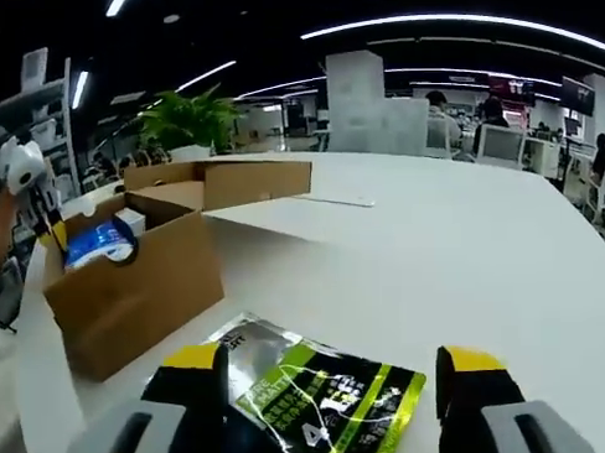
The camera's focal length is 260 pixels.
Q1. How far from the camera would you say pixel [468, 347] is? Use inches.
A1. Approximately 5.9 in.

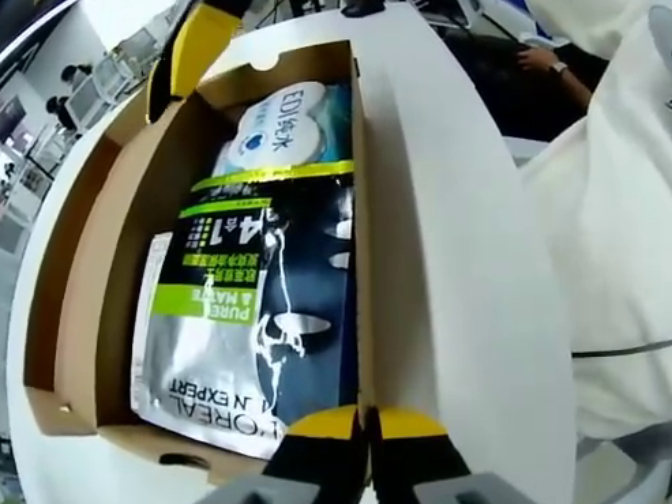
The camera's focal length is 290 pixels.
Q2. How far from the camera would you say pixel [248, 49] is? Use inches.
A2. Approximately 18.7 in.

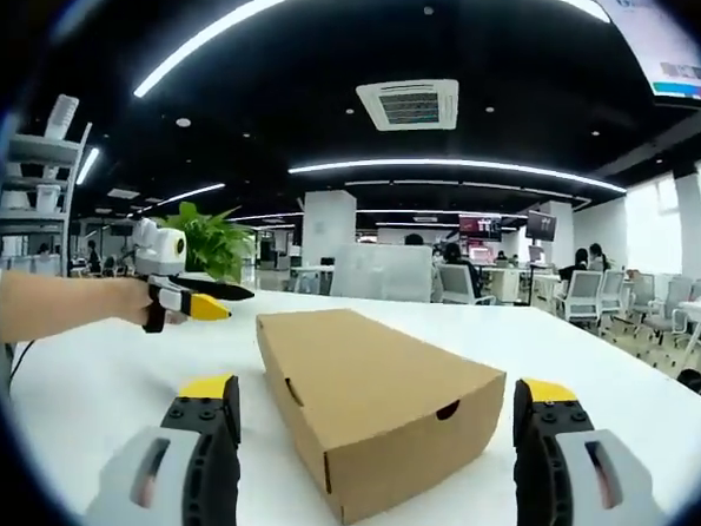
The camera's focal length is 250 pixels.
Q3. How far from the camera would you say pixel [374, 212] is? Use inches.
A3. Approximately 208.1 in.

